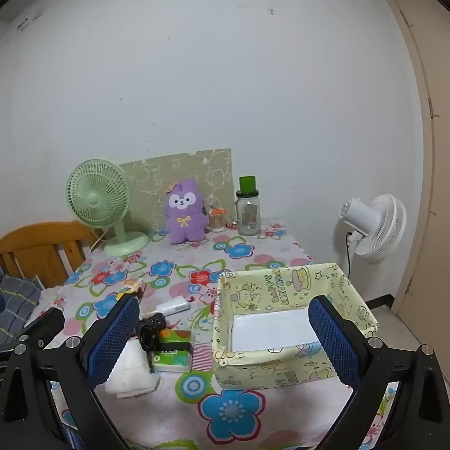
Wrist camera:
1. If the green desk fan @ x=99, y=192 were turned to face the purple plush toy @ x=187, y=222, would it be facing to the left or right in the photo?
right
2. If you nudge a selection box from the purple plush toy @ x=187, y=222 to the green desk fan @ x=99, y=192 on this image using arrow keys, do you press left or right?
left
